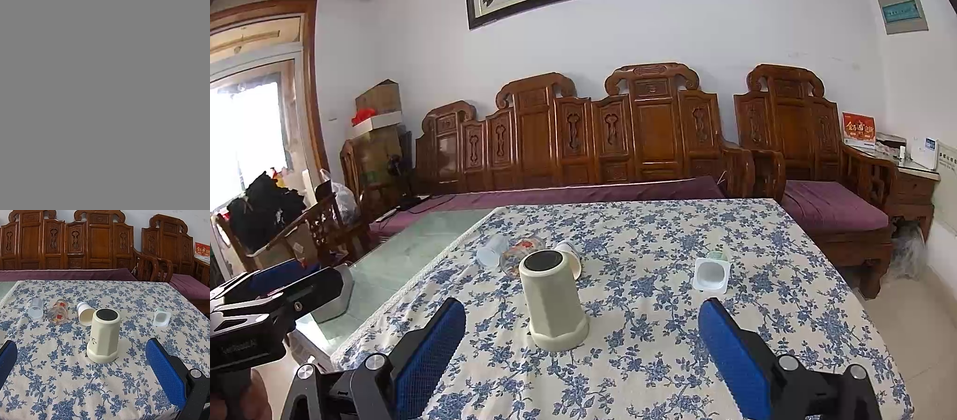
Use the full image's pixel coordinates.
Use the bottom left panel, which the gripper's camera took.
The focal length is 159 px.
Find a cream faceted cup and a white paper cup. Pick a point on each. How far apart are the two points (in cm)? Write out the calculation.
Cream faceted cup: at (103, 336), depth ≈ 37.5 cm
White paper cup: at (85, 313), depth ≈ 55.4 cm
Gap across the image ≈ 5.5 cm
Depth gap = 55.4 - 37.5 = 17.9 cm
Distance = √(gap across the image² + depth gap²) = √(5.5² + 17.9²) = 18.7 cm
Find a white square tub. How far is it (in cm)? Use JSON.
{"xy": [161, 317], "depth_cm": 55.2}
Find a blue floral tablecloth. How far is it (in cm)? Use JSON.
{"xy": [72, 378], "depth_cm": 36.1}
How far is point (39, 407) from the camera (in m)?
0.28
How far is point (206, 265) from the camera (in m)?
1.30
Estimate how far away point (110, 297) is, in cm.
77.4
